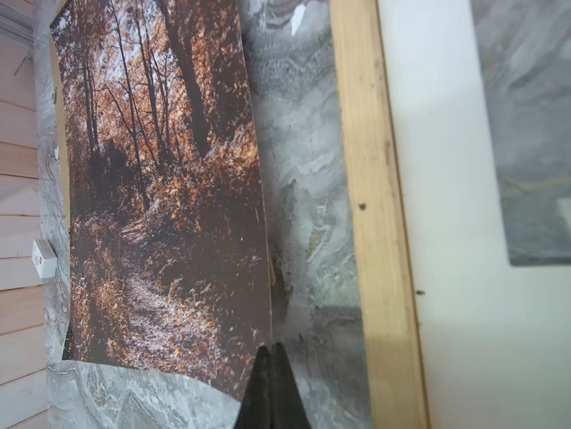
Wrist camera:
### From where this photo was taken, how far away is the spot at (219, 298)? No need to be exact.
About 14 centimeters

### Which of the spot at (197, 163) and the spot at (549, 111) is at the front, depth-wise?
The spot at (549, 111)

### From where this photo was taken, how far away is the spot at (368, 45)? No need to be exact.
About 9 centimeters

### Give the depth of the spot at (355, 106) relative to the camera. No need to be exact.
About 9 centimeters

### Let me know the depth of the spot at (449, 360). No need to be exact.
About 8 centimeters

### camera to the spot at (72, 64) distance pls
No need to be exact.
About 27 centimeters

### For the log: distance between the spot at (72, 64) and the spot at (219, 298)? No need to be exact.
About 33 centimeters

